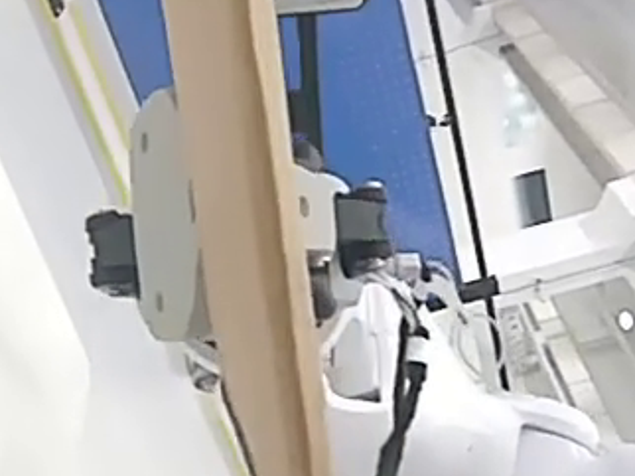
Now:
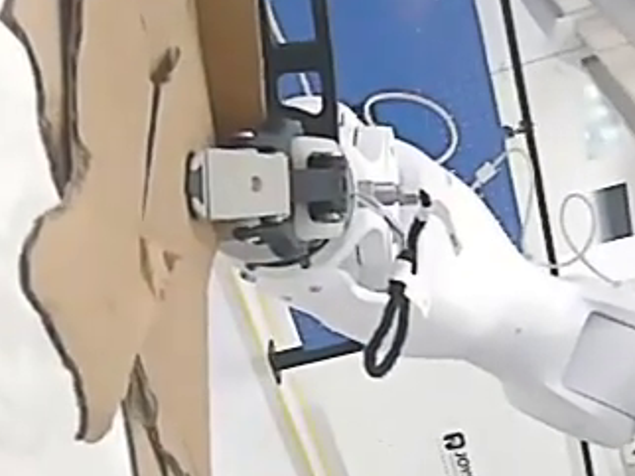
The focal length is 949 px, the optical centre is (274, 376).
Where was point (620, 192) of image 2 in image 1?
[538, 178]
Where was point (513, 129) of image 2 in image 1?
[438, 120]
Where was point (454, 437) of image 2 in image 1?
hidden
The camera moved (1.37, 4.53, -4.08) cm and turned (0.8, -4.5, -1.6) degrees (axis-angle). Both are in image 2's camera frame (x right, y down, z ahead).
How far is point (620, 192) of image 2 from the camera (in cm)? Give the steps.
Match in image 1: (538, 178)
Lens distortion: small
Without the rotation = (538, 178) rotated by (-0.8, 4.5, 1.6) degrees = (625, 196)
Disparity in x = 625 - 620 = 5 px, too small to triangulate
Estimated depth ≈ 632.1 cm
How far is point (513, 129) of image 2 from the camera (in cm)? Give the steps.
Match in image 1: (438, 120)
Lens distortion: small
Without the rotation = (438, 120) rotated by (-0.8, 4.5, 1.6) degrees = (522, 136)
Disparity in x = 522 - 513 = 9 px, too small to triangulate
Estimated depth ≈ 320.8 cm
